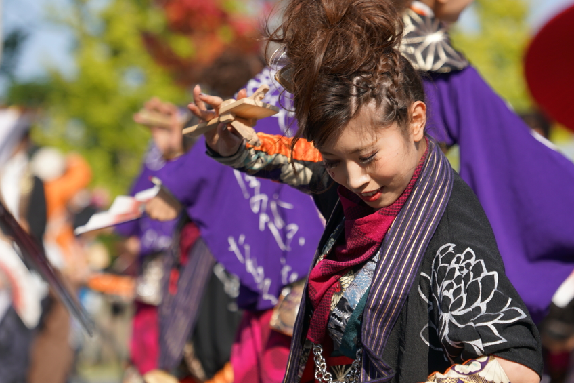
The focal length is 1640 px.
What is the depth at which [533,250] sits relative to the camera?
4700 mm

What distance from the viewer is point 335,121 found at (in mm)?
3264

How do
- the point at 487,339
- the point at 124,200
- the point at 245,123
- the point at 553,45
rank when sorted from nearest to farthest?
the point at 487,339, the point at 245,123, the point at 124,200, the point at 553,45

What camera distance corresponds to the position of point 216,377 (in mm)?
6852

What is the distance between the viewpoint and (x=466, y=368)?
3.05 m

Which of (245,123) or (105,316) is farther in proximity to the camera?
(105,316)

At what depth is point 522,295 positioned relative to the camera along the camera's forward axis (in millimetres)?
4581

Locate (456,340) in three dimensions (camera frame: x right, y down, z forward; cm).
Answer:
(32, 28, 313)

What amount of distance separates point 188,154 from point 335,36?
2760mm

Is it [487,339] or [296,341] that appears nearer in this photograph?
[487,339]

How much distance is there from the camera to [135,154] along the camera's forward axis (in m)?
27.5

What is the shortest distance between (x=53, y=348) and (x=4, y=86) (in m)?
12.0

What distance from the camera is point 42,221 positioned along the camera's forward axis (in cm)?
1567

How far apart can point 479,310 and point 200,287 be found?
161 inches

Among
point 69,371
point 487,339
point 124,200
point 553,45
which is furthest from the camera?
point 69,371

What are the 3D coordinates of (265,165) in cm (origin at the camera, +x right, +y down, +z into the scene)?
(-5, -6, 387)

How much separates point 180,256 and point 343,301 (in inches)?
158

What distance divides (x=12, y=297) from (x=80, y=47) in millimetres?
12247

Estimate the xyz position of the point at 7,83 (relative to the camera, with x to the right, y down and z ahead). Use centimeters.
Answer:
(-490, -190, 2867)

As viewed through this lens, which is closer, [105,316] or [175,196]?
[175,196]

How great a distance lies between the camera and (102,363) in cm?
2686

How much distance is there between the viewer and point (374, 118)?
326cm

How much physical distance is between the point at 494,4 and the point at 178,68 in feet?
34.1
